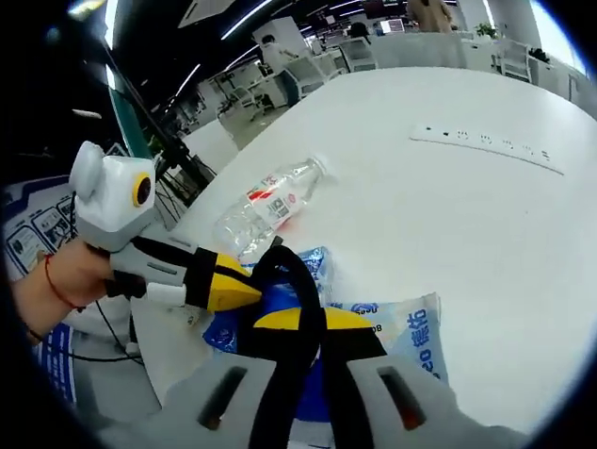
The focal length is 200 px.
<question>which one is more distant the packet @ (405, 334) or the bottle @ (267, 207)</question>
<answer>The bottle, I'd say.</answer>
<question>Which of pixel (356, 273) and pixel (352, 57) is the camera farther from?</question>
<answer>Probably pixel (352, 57).</answer>
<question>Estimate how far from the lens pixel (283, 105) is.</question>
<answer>The camera is 362.4 centimetres from pixel (283, 105).</answer>
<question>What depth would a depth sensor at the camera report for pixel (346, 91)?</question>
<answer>52.9 centimetres.</answer>
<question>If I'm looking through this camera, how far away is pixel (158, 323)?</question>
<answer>25.7 centimetres or so.</answer>
